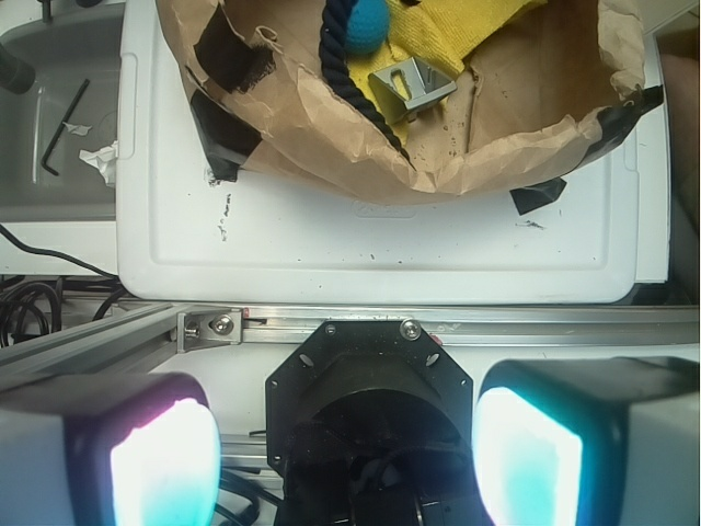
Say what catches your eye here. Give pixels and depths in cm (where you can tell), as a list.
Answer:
- Allen key (61, 127)
- white board (372, 252)
- aluminium rail (439, 326): 26.3 cm
- rope (347, 83)

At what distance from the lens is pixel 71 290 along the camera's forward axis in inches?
11.18

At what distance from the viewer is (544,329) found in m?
0.262

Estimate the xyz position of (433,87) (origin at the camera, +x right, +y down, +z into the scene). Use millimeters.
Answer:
(67, -122, 238)

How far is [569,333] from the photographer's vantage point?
0.262 metres

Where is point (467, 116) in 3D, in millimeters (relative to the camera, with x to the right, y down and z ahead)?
(98, -110, 258)

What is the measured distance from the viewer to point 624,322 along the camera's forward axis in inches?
10.35

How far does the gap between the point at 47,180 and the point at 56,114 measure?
0.059m

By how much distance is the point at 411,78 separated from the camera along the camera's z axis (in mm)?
237

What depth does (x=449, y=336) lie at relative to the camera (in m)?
0.263

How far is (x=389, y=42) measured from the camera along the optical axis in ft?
0.791

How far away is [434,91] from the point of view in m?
0.237
